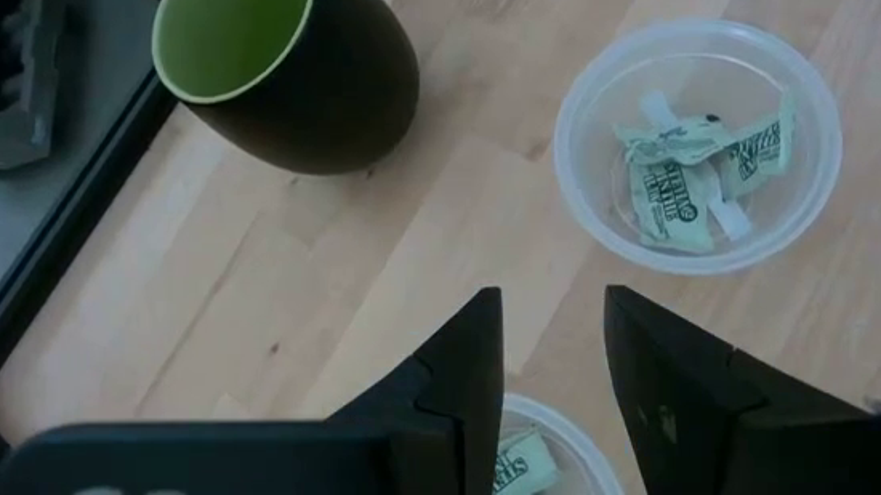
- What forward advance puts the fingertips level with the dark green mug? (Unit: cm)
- Around 11.3 cm to go.
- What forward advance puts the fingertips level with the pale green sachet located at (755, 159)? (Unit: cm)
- Around 11.2 cm to go.
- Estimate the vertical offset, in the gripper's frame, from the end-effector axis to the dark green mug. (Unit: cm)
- 4.5 cm up in the tool frame.
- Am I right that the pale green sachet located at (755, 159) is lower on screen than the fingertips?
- No.
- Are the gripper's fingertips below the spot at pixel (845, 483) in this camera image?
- No.
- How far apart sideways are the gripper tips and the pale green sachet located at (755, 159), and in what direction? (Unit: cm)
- About 9.5 cm to the right.
